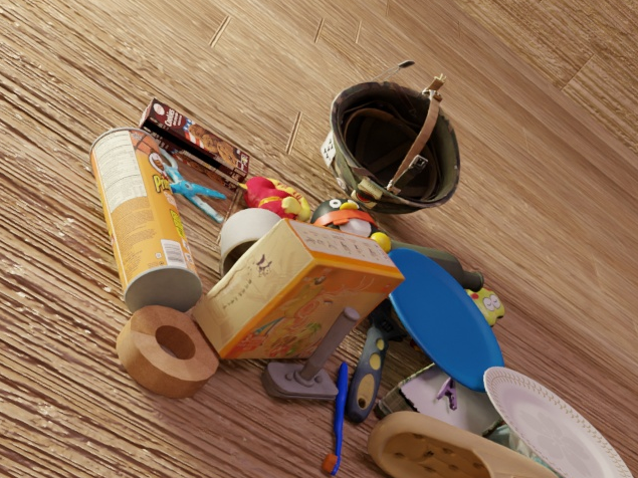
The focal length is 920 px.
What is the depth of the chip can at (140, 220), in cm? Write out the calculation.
Edges: (123, 128), (165, 307)
Physical size parallel to the image plane ≈ 19.2 cm
Apparent size = sqrt((165 - 123)^2 + (307 - 128)^2) = 184 px
Distance from the camera = focal length * physical size / apparent size = 920 * 19.2 / 184 = 96.0 cm
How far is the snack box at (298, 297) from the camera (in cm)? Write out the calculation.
Edges: (220, 358), (360, 236)
Physical size parallel to the image plane ≈ 19.7 cm
Apparent size = sqrt((360 - 220)^2 + (358 - 236)^2) = 186 px
Distance from the camera = focal length * physical size / apparent size = 920 * 19.7 / 186 = 97.4 cm
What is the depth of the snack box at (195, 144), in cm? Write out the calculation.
Edges: (144, 110), (248, 176)
Physical size parallel to the image plane ≈ 15.8 cm
Apparent size = sqrt((248 - 144)^2 + (176 - 110)^2) = 123 px
Distance from the camera = focal length * physical size / apparent size = 920 * 15.8 / 123 = 118.2 cm
